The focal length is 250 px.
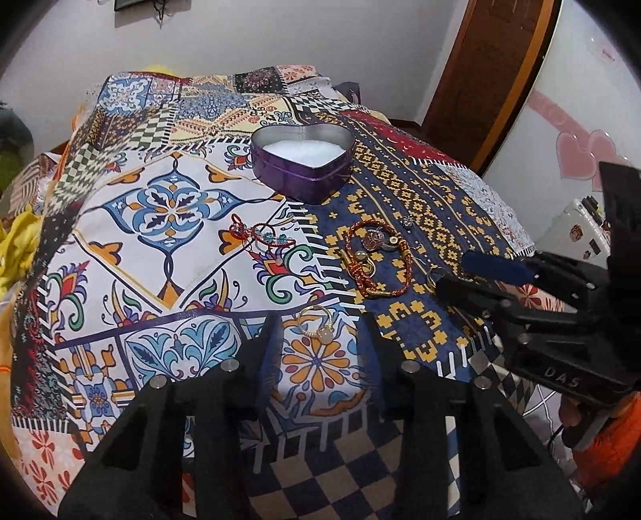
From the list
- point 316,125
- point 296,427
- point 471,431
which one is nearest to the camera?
point 471,431

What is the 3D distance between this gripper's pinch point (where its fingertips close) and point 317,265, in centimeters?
4.4

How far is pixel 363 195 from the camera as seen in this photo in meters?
0.210

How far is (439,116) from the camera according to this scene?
166.6 cm

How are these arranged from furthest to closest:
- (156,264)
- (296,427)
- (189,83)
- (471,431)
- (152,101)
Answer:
(189,83) → (152,101) → (156,264) → (296,427) → (471,431)

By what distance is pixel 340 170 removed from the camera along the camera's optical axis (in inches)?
7.81

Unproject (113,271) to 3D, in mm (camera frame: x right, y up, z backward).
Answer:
(-117, -8, -101)

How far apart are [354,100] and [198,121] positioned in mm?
1323

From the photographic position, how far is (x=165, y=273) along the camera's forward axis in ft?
0.372

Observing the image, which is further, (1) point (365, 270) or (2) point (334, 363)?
(1) point (365, 270)

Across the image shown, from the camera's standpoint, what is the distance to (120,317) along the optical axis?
3.56 inches

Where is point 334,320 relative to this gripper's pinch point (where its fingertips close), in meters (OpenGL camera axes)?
(0.008, 0.000, -0.005)

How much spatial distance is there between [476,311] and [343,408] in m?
0.086

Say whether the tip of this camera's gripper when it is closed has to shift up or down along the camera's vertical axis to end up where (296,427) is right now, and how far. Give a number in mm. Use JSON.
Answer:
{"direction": "down", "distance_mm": 38}

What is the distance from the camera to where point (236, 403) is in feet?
0.201

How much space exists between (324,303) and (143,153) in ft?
0.779

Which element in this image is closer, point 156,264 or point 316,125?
point 156,264

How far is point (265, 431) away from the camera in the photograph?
3.23 inches

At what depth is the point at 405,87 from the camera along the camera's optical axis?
158.1 cm

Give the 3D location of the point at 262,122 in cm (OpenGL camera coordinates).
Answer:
(-7.7, 17.7, -28.0)

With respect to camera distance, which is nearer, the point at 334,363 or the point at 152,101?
the point at 334,363

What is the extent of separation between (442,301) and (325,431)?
4.35 inches

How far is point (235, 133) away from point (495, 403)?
317 millimetres

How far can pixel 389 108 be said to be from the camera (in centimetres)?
172.2

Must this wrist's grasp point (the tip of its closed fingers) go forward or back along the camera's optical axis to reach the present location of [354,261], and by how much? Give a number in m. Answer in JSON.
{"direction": "forward", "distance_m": 0.034}

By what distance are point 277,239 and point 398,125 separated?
222.7 cm

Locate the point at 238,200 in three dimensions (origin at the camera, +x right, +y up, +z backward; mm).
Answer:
(-68, 48, -192)
